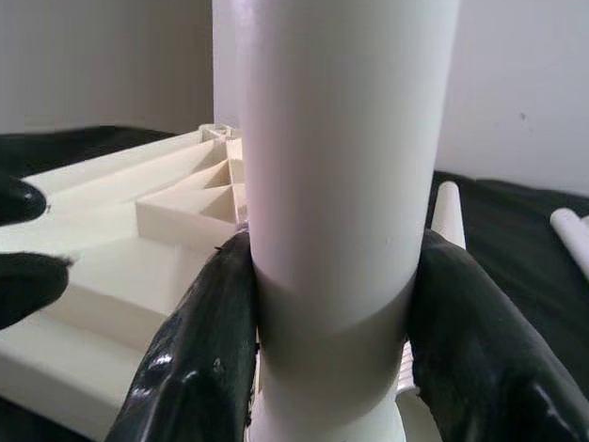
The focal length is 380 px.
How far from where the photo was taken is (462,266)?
2.73 inches

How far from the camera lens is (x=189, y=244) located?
291 mm

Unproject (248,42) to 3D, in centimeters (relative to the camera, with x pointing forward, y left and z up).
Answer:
(6.0, 0.7, 2.9)

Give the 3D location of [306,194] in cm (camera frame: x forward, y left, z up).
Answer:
(6.2, -0.2, 0.4)

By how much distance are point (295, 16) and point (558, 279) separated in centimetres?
33.3

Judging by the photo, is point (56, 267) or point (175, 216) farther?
point (175, 216)

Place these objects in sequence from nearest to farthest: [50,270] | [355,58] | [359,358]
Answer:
1. [355,58]
2. [359,358]
3. [50,270]

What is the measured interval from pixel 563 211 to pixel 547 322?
201 mm

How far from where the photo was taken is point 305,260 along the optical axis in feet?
0.220

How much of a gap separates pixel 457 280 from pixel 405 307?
0.042 feet

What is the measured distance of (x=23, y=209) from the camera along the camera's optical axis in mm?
156

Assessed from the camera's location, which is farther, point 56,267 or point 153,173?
point 153,173

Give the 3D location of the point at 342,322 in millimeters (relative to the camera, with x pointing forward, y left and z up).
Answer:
(71, -9, -19)

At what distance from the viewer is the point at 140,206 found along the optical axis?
332 millimetres

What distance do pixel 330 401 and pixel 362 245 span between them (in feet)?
0.123

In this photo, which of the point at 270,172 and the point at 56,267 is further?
the point at 56,267

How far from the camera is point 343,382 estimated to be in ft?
0.258

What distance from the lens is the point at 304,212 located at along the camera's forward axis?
0.064 m

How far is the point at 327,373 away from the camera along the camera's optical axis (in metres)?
0.078

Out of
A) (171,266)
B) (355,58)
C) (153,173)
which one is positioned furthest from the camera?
(153,173)

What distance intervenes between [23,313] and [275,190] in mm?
105

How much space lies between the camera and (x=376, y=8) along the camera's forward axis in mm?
53
